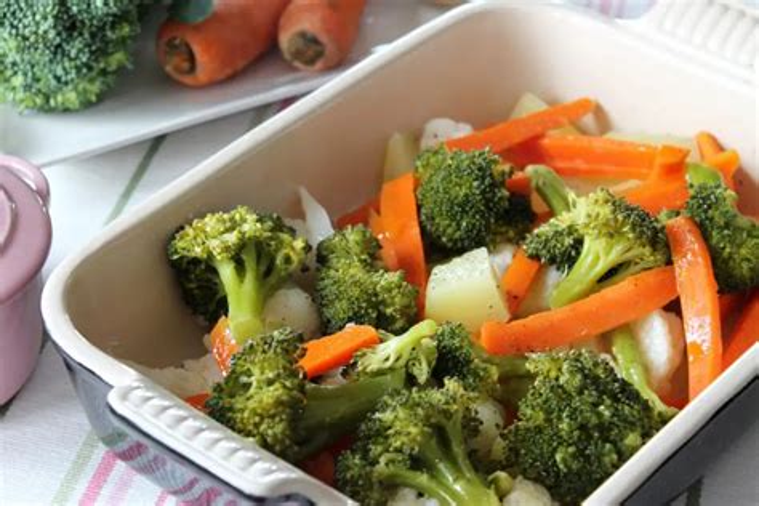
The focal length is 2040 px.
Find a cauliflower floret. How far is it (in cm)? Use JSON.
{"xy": [660, 346], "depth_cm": 68.4}
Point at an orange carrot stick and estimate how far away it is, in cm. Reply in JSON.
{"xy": [583, 316], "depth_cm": 68.3}
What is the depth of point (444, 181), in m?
0.736
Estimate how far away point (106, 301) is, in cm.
68.4
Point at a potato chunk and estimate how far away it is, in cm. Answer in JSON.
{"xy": [466, 292], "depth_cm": 69.9}
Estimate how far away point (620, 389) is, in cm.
64.3
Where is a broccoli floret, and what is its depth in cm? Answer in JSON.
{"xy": [290, 399], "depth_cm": 63.0}
